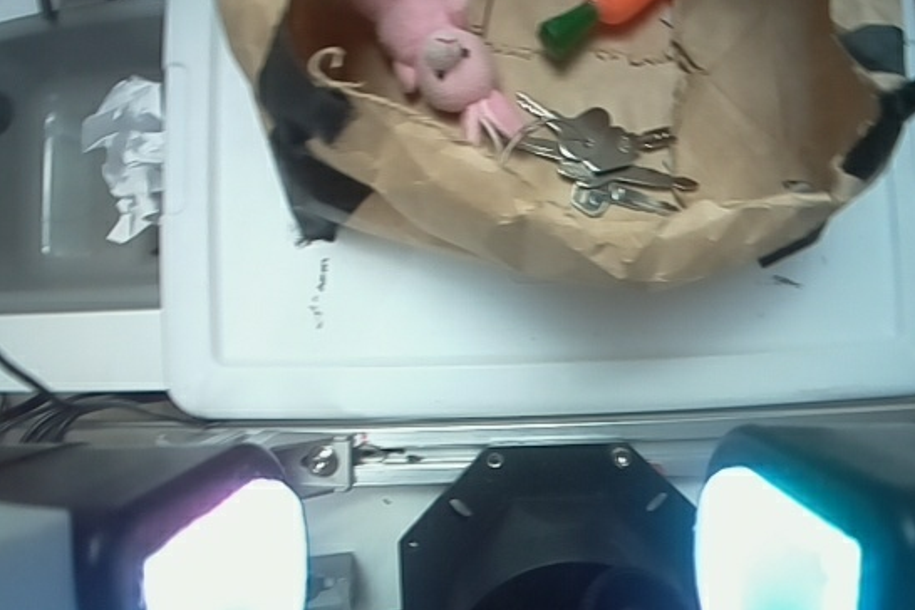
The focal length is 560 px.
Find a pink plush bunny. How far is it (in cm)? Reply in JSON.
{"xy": [443, 61], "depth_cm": 25.1}
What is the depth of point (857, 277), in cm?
28.0
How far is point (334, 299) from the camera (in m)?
0.289
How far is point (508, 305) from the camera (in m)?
0.285
